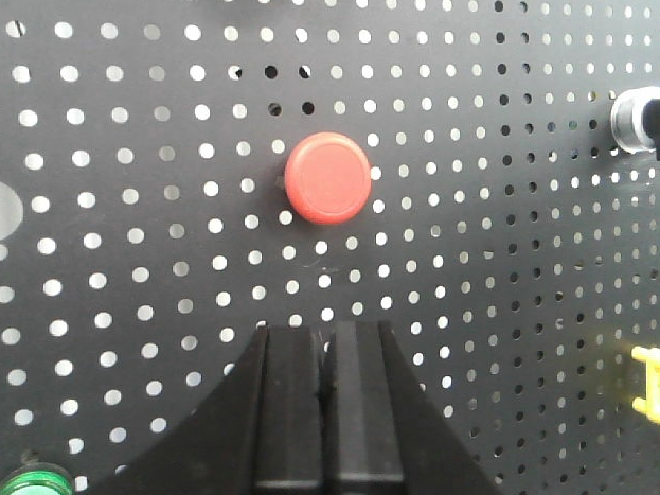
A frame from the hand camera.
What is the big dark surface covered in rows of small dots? It looks like a black perforated panel, similar to a pegboard.
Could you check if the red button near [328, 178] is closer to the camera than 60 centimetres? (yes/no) Yes.
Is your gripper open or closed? It looks closed, or very nearly so.
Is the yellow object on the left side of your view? No, the yellow object is at the right edge of the view.
